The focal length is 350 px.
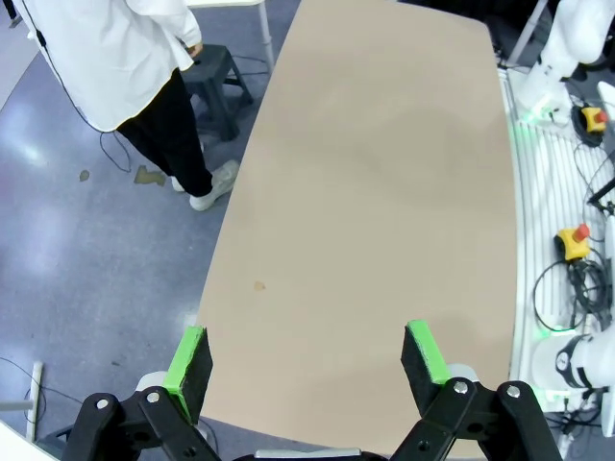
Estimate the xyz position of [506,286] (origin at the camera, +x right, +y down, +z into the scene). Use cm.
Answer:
(39.8, 10.0, 60.8)

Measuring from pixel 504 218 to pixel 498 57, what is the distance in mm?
1863

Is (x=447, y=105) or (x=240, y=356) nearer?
(x=240, y=356)

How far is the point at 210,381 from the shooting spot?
57.3 centimetres

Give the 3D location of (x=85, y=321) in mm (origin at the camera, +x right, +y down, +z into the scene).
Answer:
(-1131, 434, 1500)

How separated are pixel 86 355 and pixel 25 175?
53.77 inches

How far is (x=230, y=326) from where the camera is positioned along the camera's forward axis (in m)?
0.607

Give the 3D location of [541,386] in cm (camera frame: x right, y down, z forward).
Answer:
(55.7, 35.5, 63.7)

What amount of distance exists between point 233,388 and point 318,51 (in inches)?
32.11

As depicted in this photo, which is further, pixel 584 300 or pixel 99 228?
pixel 99 228

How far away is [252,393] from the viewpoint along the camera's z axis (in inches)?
22.25

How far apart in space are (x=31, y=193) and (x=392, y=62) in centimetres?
224.1

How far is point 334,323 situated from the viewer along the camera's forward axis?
23.72 inches

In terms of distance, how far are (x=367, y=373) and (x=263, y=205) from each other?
0.373m

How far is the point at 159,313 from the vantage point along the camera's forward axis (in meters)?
1.511

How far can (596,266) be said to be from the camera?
736 mm

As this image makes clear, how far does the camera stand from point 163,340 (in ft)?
4.828

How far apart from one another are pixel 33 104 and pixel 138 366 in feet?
7.511

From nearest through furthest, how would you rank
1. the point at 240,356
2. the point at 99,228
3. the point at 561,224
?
the point at 240,356 < the point at 561,224 < the point at 99,228

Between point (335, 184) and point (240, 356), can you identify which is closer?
point (240, 356)

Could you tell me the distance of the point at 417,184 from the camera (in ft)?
2.255

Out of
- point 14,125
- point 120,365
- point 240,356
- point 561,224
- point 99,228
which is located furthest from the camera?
point 14,125

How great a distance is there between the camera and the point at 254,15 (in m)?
2.177
